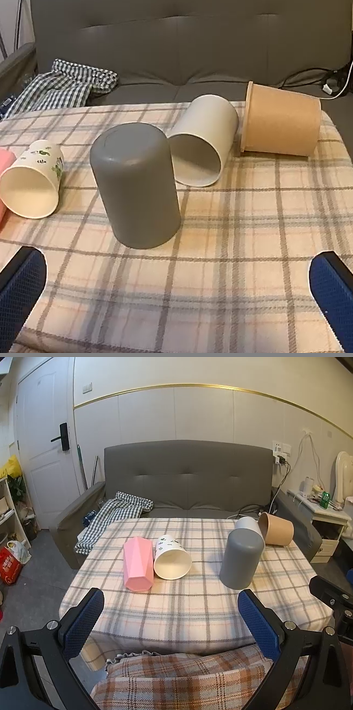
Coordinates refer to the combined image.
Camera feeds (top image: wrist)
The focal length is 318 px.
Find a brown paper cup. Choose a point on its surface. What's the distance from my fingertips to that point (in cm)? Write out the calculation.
Where the fingertips would meet: at (181, 246), depth ≈ 12.9 cm
Brown paper cup: at (280, 120), depth ≈ 33.7 cm
Forward = object depth - fingertip depth = 33.7 - 12.9 = 20.8 cm
Right of the fingertips ≈ 11.1 cm
Down from the fingertips ≈ -7.9 cm
Distance = √(forward² + right² + down²) = √(20.8² + 11.1² + (-7.9)²) = 24.9 cm
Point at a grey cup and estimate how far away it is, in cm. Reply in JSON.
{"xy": [136, 184], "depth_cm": 24.6}
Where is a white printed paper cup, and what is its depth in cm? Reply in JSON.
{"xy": [33, 179], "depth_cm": 32.9}
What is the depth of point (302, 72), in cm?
95.1
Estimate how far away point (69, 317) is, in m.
0.235
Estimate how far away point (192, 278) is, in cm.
25.9
